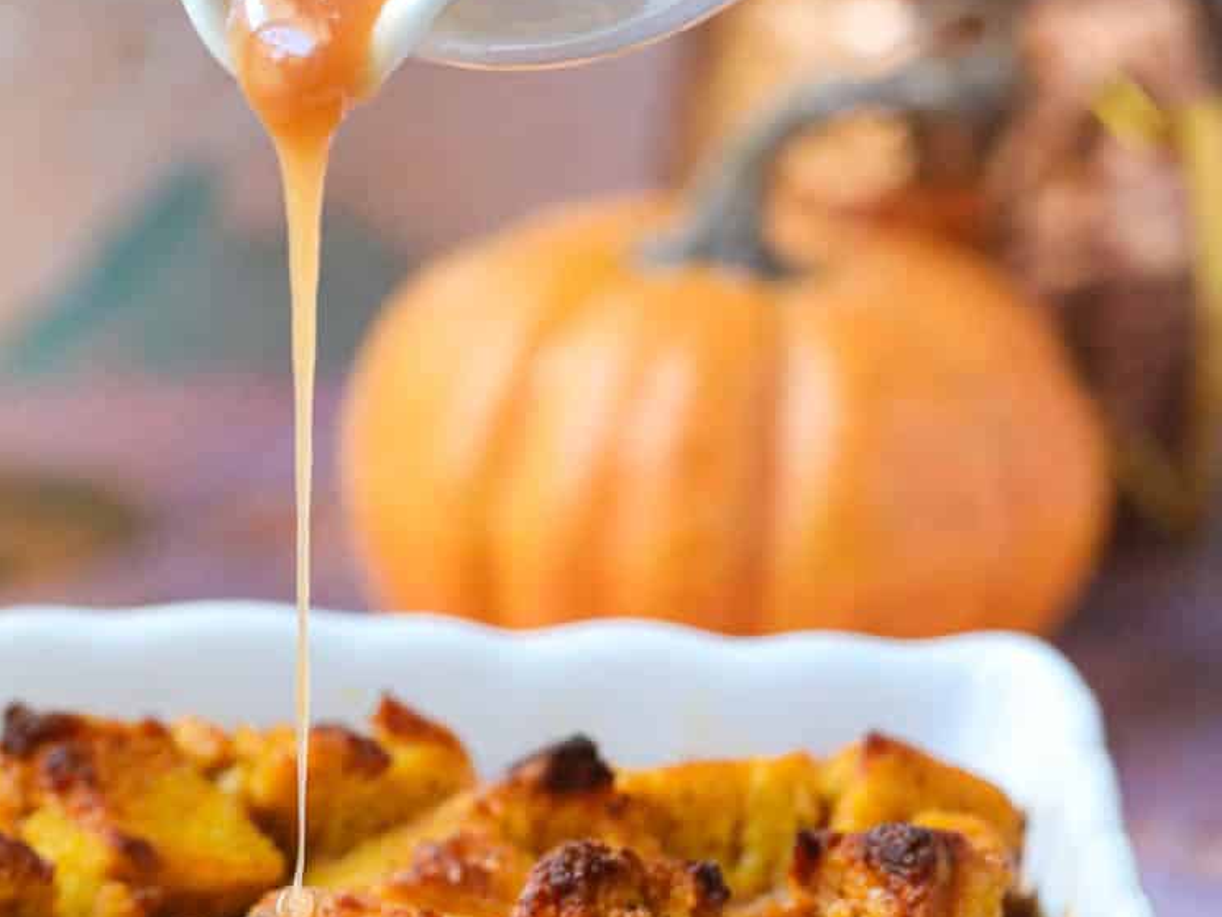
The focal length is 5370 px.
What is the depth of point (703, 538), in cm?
86.7
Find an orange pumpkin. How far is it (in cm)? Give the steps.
Position in the image: (723, 426)
Endpoints: (352, 414), (1102, 437)
Size in the image = √((1102 - 352)² + (437 - 414)²) = 750 px
Physical size ≈ 12.2 cm
Distance from the camera = focal length × physical size / size in the image = 5370 × 12.2 / 750 = 87.4 cm
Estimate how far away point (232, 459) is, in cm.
100.5
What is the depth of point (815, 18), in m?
0.939
